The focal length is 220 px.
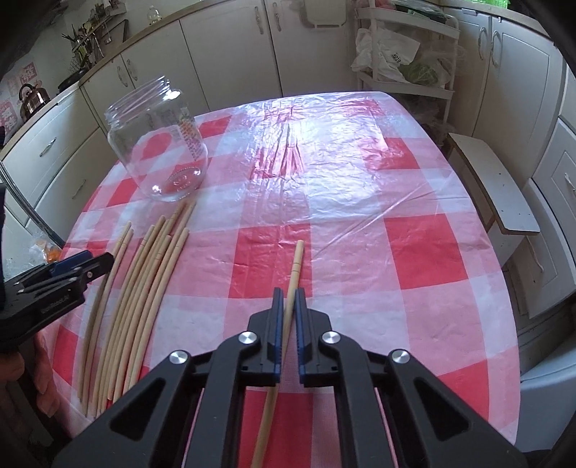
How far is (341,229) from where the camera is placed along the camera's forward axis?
15.5cm

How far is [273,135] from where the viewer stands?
243 mm

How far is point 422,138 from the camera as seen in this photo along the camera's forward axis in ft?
0.665

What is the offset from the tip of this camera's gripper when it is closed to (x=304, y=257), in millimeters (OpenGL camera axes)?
(8, 25, -18)

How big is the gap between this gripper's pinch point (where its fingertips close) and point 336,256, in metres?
0.042

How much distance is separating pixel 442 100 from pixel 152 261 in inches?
41.62

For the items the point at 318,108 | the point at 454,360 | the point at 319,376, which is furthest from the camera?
the point at 318,108

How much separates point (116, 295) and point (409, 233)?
0.247 meters

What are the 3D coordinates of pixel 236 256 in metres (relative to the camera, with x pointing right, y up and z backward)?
(-0.038, -0.011, -0.155)

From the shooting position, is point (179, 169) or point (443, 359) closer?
point (443, 359)

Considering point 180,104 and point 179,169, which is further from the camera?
point 179,169

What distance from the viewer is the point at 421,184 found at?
165 millimetres

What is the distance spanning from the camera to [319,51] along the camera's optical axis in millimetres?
654

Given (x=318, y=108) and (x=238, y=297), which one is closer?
(x=238, y=297)

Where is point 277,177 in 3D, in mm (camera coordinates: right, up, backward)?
(-12, 58, -196)

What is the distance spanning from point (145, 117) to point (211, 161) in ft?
0.352

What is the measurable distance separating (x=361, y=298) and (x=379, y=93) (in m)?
0.331

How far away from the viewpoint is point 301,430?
85 millimetres

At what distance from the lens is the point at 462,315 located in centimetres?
10.1

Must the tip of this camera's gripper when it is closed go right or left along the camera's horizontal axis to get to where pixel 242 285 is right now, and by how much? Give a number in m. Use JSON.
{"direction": "left", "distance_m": 0.032}

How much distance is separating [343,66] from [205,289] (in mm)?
987

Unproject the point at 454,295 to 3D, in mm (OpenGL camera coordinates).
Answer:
(106, -35, -110)

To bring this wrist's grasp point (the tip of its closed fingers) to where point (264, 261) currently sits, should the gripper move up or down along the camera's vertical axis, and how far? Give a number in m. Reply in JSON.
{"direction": "up", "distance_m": 0.023}

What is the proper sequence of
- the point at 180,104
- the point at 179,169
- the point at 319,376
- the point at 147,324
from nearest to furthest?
the point at 319,376 → the point at 147,324 → the point at 180,104 → the point at 179,169

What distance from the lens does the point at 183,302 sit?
0.457ft

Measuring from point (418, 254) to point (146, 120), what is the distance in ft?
0.755

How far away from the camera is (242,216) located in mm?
176
